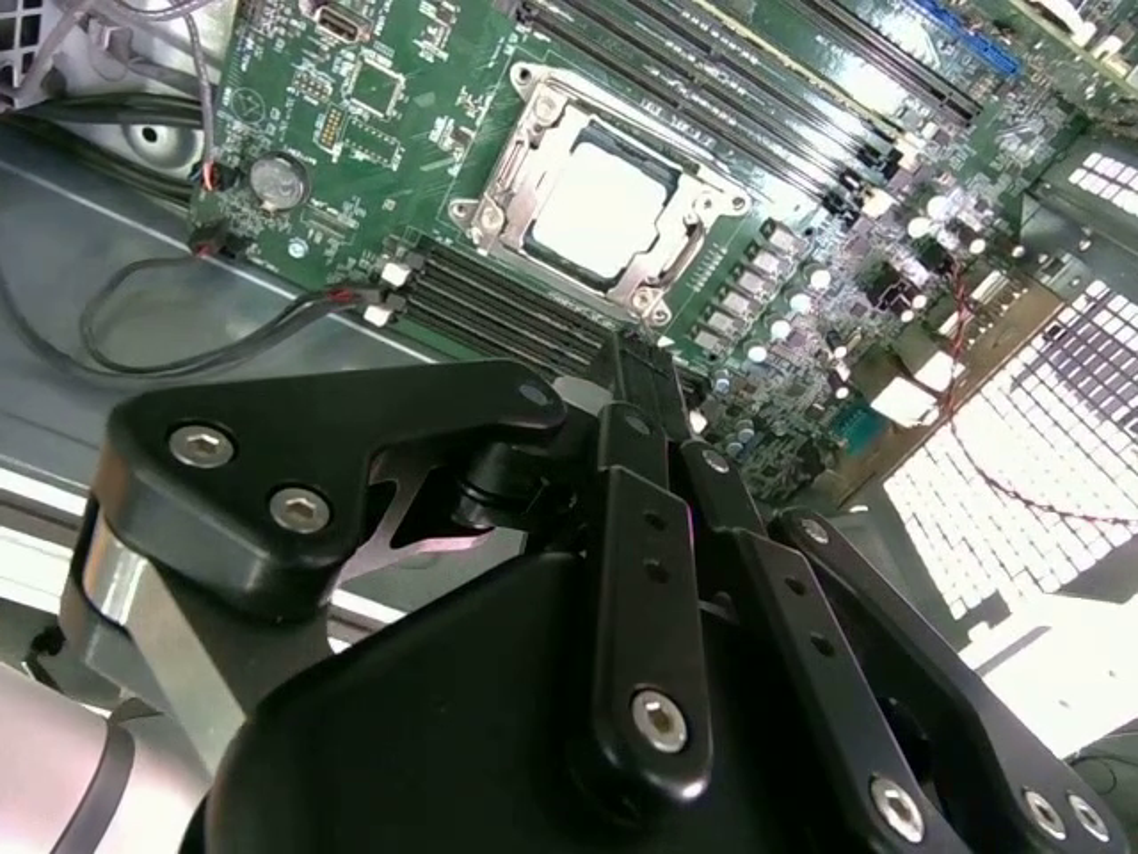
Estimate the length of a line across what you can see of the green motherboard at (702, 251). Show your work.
Real size ≈ 31.0 cm
Edges: (244, 251), (1021, 251)
Size in the image = 1021 - 244 = 777 px
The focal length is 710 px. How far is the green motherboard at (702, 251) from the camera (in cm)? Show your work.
Distance from the camera = focal length · real size / size in the image = 710 · 31.0 / 777 = 28.3 cm
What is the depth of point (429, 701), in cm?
6.4
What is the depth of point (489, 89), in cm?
25.2
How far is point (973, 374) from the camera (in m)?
0.282
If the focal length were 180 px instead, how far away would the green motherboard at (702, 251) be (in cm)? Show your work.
Distance from the camera = focal length · real size / size in the image = 180 · 31.0 / 777 = 7.2 cm
